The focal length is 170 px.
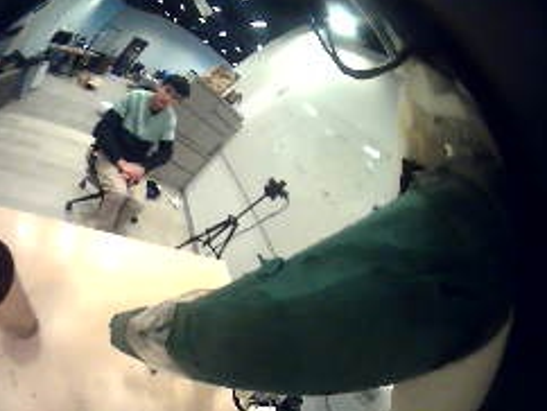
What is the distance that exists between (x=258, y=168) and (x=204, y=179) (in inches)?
31.67

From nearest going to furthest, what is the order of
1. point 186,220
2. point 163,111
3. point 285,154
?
point 163,111
point 285,154
point 186,220

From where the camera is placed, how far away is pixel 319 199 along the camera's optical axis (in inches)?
52.65

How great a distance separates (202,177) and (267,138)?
0.966m

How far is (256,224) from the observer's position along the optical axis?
1473mm

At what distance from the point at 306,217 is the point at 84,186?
1.936 meters

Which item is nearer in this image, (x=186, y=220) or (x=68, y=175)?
(x=68, y=175)

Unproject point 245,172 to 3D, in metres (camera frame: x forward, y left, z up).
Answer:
(1.812, 0.278, 0.347)

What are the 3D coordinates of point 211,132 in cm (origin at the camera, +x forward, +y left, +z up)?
(200.7, 68.7, 94.3)

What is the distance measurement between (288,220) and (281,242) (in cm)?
18.5

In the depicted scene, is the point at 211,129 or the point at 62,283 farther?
the point at 211,129

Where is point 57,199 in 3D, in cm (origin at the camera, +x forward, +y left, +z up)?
(63.1, 159.8, 22.6)

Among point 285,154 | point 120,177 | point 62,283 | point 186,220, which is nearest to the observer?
point 62,283

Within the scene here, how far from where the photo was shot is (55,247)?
19.5 centimetres

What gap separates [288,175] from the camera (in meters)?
1.556

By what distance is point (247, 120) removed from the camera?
2.175 meters

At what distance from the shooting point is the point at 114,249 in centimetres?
37.8

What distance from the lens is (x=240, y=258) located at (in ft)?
4.581

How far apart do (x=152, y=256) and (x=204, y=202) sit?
1.485 m

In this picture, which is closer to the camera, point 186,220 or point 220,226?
point 220,226

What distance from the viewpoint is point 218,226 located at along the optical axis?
1076mm

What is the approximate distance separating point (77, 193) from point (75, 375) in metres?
1.561

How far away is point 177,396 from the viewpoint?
22.1 centimetres
